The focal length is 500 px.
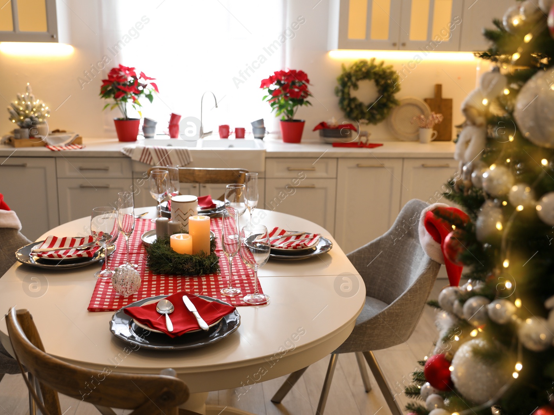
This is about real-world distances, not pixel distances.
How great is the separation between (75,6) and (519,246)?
358 cm

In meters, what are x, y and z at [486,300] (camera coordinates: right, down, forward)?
(0.28, 0.12, 0.67)

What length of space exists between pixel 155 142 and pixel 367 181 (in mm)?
1482

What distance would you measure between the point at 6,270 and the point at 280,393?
47.0 inches

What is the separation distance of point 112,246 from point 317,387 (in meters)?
1.20

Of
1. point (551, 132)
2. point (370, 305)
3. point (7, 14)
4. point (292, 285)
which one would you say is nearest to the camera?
point (551, 132)

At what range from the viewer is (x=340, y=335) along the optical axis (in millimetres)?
1199

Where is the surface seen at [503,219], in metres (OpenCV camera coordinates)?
(0.30, 0.02, 0.66)

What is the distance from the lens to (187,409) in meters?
1.41

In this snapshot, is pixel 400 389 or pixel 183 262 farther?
pixel 400 389

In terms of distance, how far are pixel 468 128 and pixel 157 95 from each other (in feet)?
10.8

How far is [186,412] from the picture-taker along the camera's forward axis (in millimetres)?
1296

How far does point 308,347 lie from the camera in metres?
1.11

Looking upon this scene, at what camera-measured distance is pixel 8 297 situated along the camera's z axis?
4.25 feet

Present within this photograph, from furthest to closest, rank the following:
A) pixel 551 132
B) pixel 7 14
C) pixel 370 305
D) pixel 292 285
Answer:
pixel 7 14 → pixel 370 305 → pixel 292 285 → pixel 551 132

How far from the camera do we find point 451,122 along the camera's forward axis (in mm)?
3846

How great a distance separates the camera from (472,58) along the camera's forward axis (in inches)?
145

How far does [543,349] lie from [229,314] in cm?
71

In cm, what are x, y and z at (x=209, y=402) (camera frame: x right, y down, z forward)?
(-28, 82, 211)

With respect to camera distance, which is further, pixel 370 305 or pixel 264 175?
pixel 264 175

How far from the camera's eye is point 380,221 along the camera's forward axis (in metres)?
3.38

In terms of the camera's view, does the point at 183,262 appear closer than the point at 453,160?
Yes

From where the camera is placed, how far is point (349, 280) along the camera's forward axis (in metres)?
1.46
